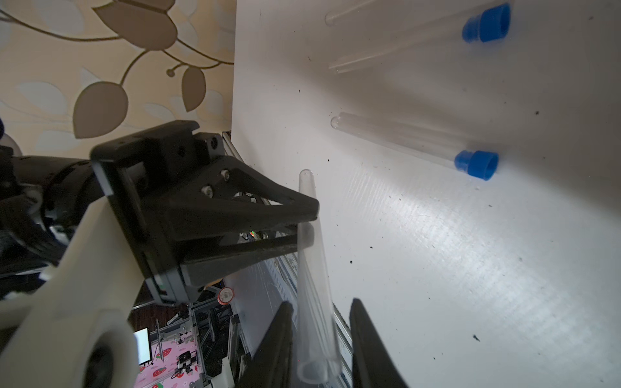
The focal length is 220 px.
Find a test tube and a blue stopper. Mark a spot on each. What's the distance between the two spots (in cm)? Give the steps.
Test tube: at (451, 150), depth ≈ 15.4 cm
Blue stopper: at (477, 163), depth ≈ 13.5 cm
Gap across the image ≈ 1.2 cm
Depth gap = 15.4 - 13.5 = 1.9 cm
Total distance = √(gap across the image² + depth gap²) = √(1.2² + 1.9²) = 2.2 cm
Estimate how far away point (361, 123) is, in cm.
21.5
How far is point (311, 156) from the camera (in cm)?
28.6
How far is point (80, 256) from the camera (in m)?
0.087
